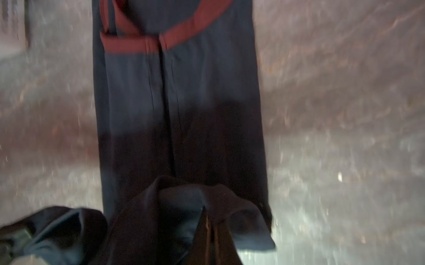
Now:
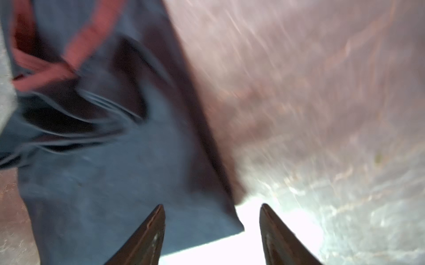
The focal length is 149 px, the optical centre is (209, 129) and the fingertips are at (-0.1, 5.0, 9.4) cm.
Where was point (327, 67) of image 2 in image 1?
[378, 34]
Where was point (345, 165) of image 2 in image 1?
[385, 106]
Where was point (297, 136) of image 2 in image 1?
[350, 84]
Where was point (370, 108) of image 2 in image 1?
[407, 66]
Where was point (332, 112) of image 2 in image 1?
[379, 68]
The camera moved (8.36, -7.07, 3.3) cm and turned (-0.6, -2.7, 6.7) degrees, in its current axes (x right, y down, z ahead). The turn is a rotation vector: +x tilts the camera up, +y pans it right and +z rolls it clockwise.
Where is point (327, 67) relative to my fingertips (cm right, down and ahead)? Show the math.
Same point in image 1: (378, 34)
Lens distortion: small
Without the rotation = (378, 34) rotated by (0.6, 2.7, -6.7) degrees = (383, 6)
Shift in y = 6 - 67 = -61 px
Pixels from centre = 6 - 129 = -123 px
Depth = (focal length * move down - pixels from centre * move ahead) / shift = (149 * (-7.07) - (-123) * 3.3) / (-61) = (-1053.43 - (-405.9)) / (-61) = -647.53 / (-61) = 10.6 cm
Right of the camera ≈ 8.4 cm
Down from the camera ≈ -4.1 cm
Offset = (right, down, depth) - fingertips = (8.4, -4.1, 10.6) - (-0.1, 5.0, 9.4) = (8.5, -9.1, 1.2) cm
Would closing now pinch that exact spot? no
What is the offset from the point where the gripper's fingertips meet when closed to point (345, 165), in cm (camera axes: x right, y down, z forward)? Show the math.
Same point in image 1: (385, 106)
Lens distortion: small
Without the rotation = (385, 106) rotated by (0.6, 2.7, -6.7) degrees = (399, 81)
Shift in y = 81 - 165 = -84 px
Pixels from centre = 81 - 129 = -48 px
Depth = (focal length * move down - pixels from centre * move ahead) / shift = (149 * (-7.07) - (-48) * 3.3) / (-84) = (-1053.43 - (-158.4)) / (-84) = -895.03 / (-84) = 10.7 cm
Right of the camera = (x - centre x) * depth / focal length = (345 - 209) * 10.7 / 149 = 9.8 cm
Down from the camera = (y - centre y) * depth / focal length = (165 - 129) * 10.7 / 149 = 2.6 cm
Offset = (right, down, depth) - fingertips = (9.8, 2.6, 10.7) - (-0.1, 5.0, 9.4) = (9.9, -2.4, 1.3) cm
Would closing now pinch that exact spot? no
